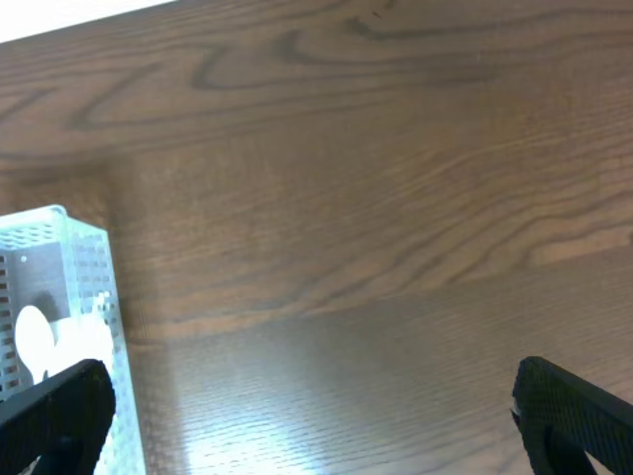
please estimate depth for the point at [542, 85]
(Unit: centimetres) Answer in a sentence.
Seen from the camera, the point at [542, 85] lies at a depth of 42.9 centimetres.
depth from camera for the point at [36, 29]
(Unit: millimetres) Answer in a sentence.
The point at [36, 29] lies at roughly 444 millimetres from the camera.
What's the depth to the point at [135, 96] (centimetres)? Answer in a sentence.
The distance between the lens and the point at [135, 96] is 44.0 centimetres.
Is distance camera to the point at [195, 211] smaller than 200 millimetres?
no
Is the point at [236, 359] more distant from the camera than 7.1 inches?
yes
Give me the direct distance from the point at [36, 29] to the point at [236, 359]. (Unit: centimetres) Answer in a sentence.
In the real scene, the point at [36, 29] and the point at [236, 359] are separated by 40.8 centimetres, point to point.
